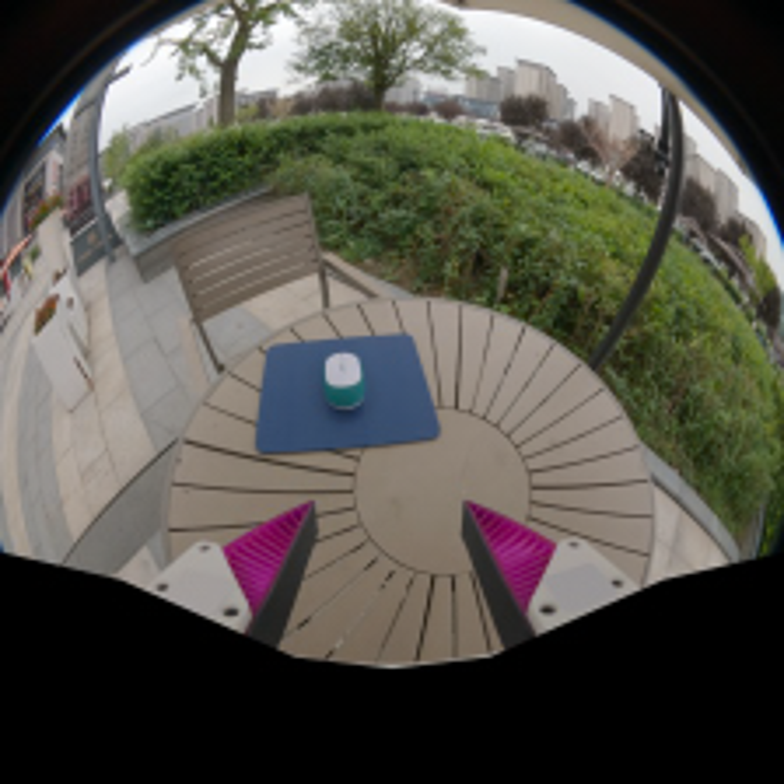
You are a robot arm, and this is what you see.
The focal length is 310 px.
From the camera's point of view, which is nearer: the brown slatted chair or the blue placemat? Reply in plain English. Comparing how far the brown slatted chair and the blue placemat are from the camera, the nearer is the blue placemat.
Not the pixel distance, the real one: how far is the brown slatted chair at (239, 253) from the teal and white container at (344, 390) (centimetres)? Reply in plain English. Between the brown slatted chair at (239, 253) and the teal and white container at (344, 390), the distance is 67.2cm.
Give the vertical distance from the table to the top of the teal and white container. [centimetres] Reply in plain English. Measured up from the table, the highest point of the teal and white container is at 4.9cm.
